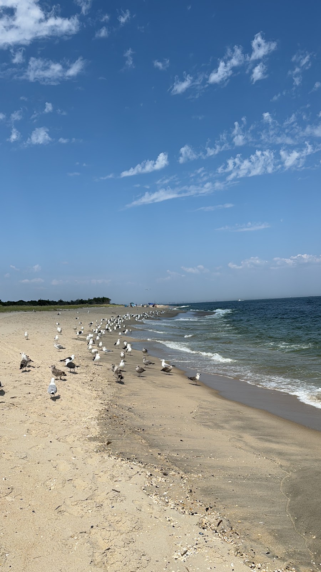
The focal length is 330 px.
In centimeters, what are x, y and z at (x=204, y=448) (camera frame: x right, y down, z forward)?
(91, 339, 685)

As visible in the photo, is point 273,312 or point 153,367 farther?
point 273,312

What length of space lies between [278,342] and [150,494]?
2230 cm

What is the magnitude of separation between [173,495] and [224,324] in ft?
128

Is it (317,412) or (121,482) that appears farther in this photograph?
(317,412)

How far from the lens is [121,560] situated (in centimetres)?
366

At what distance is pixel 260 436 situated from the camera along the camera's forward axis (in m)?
7.91

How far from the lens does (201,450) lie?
265 inches

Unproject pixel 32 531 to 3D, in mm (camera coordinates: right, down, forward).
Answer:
(-1536, 2945, 3938)

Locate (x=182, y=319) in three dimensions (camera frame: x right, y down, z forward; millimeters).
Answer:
(3836, 5865, 58281)

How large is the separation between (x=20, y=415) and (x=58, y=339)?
15.4 metres

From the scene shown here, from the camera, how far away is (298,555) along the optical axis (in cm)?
403

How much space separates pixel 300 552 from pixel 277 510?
85cm

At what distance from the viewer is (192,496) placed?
16.4ft

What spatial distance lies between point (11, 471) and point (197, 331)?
101ft

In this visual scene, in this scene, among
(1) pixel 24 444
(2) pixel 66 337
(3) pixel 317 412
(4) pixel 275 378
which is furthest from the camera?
(2) pixel 66 337

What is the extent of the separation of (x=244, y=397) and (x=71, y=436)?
7163 millimetres

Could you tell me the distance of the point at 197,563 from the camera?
3.69 meters

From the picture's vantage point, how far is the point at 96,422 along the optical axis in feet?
25.1

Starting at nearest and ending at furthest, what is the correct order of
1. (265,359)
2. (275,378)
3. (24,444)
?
(24,444) < (275,378) < (265,359)

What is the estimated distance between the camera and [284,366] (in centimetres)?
1680

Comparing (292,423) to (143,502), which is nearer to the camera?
(143,502)

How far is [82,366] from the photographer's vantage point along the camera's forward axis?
14.5 metres
